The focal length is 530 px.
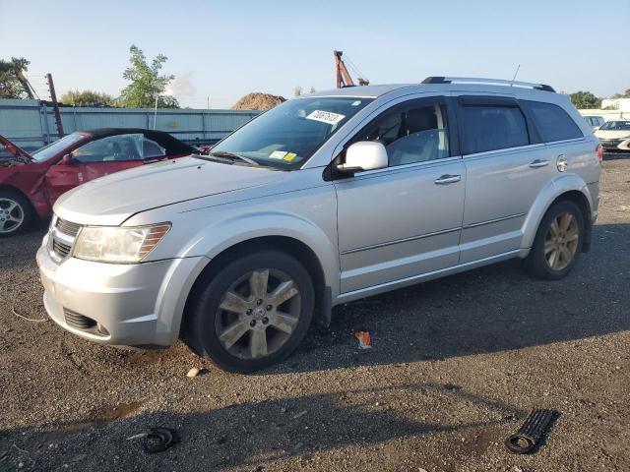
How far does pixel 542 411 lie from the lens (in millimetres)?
2957

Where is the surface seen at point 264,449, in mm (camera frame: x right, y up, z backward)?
(-251, -1060, -2631)

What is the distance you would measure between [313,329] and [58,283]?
1809mm

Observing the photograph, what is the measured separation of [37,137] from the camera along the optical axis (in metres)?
14.7

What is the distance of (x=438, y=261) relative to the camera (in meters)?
4.15

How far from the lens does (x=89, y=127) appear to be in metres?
16.4

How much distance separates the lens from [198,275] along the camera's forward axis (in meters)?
3.07

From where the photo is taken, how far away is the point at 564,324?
4.16 metres

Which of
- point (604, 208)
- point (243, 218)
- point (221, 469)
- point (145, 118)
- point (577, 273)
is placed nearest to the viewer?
point (221, 469)

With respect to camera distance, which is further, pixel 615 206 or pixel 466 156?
pixel 615 206

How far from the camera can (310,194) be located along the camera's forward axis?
11.3 feet

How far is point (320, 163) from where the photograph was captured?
3.53 metres

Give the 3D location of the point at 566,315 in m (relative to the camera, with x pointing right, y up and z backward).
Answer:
(2.06, -0.65, -4.36)

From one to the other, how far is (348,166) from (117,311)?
168 centimetres

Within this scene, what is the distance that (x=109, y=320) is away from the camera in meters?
2.96

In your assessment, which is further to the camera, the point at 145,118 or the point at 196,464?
the point at 145,118

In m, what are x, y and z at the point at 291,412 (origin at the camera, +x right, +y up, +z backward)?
(-0.13, -0.98, -2.96)

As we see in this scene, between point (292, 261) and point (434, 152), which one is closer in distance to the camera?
point (292, 261)

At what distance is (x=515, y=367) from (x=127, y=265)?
2.51 m

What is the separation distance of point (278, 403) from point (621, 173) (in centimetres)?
1530

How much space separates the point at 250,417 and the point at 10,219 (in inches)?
230

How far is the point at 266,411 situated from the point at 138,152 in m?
5.97

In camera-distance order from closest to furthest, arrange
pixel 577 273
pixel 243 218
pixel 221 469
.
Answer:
pixel 221 469
pixel 243 218
pixel 577 273
